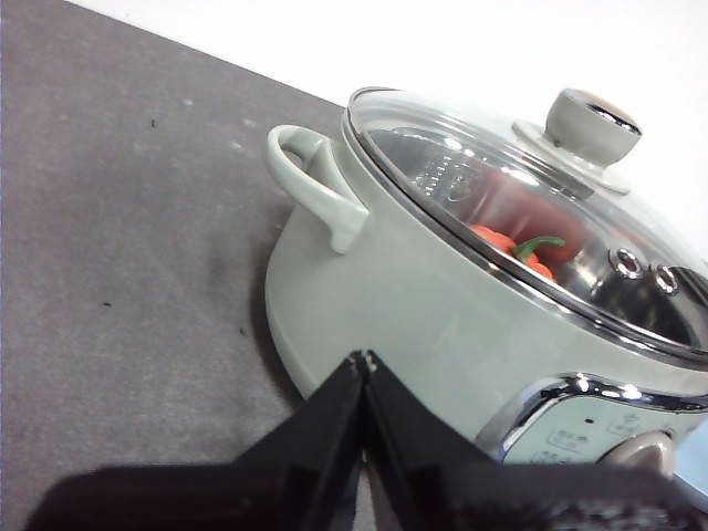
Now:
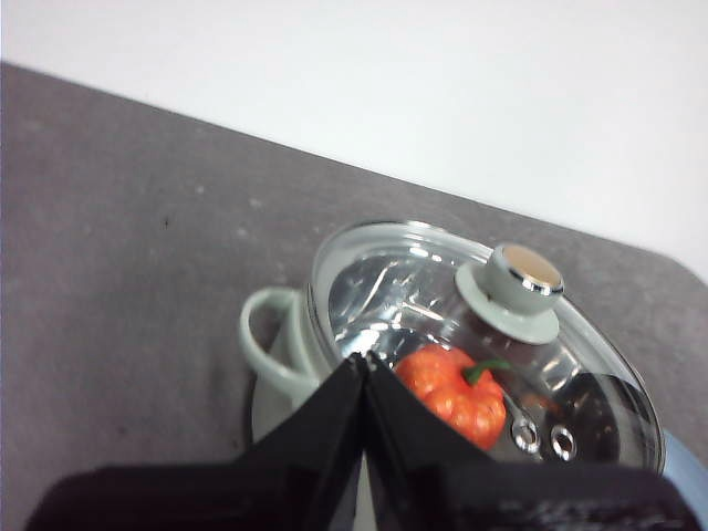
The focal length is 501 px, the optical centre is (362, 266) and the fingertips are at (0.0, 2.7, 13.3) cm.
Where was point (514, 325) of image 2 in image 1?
[588, 170]
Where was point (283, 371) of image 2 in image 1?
[326, 189]
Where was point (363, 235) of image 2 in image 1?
[396, 105]
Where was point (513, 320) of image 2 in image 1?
[585, 166]
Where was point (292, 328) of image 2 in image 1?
[327, 162]
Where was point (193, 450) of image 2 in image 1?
[193, 333]
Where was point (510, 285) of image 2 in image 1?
[587, 119]
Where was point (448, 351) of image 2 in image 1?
[492, 233]
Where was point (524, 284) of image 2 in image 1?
[604, 116]
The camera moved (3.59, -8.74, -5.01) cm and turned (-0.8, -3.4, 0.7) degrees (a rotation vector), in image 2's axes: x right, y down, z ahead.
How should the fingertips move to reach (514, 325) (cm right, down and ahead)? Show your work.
Match in image 1: (588, 170)
Lens distortion: small
Without the rotation = (588, 170) rotated by (0.8, 3.4, -0.7) degrees = (624, 157)
Parallax in y = 157 - 325 = -168 px
Pixels from centre = 157 - 266 = -109 px
Depth = (focal length · move down - pixels from centre · move ahead) / parallax = (501 · (-8.74) - (-109) · (-5.01)) / (-168) = (-4378.74 - 546.09) / (-168) = -4924.83 / (-168) = 29.3 cm
Right of the camera = (x - centre x) · depth / focal length = (514 - 362) · 29.3 / 501 = 8.9 cm
Down from the camera = (y - centre y) · depth / focal length = (325 - 266) · 29.3 / 501 = 3.5 cm
From the fingertips = (right, down, depth) - fingertips = (8.9, 3.5, 29.3) - (0.0, 2.7, 13.3) = (8.9, 0.8, 16.0) cm
Is that point where the fingertips would close? no
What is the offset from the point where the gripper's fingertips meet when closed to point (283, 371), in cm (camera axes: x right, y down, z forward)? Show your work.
Match in image 1: (326, 189)
Lens distortion: small
Without the rotation = (326, 189) rotated by (0.8, 3.4, -0.7) degrees = (355, 182)
Parallax in y = 182 - 371 = -189 px
Pixels from centre = 182 - 266 = -84 px
Depth = (focal length · move down - pixels from centre · move ahead) / parallax = (501 · (-8.74) - (-84) · (-5.01)) / (-189) = (-4378.74 - 420.84) / (-189) = -4799.58 / (-189) = 25.4 cm
Right of the camera = (x - centre x) · depth / focal length = (283 - 362) · 25.4 / 501 = -4.0 cm
Down from the camera = (y - centre y) · depth / focal length = (371 - 266) · 25.4 / 501 = 5.3 cm
From the fingertips = (right, down, depth) - fingertips = (-4.0, 5.3, 25.4) - (0.0, 2.7, 13.3) = (-4.0, 2.6, 12.1) cm
Is that point where the fingertips would close? no
